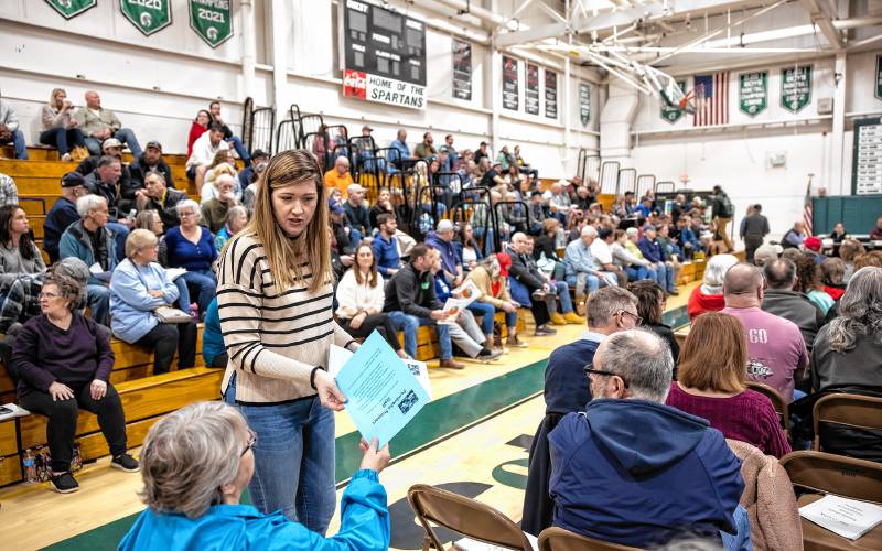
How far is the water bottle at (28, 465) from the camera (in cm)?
348.0
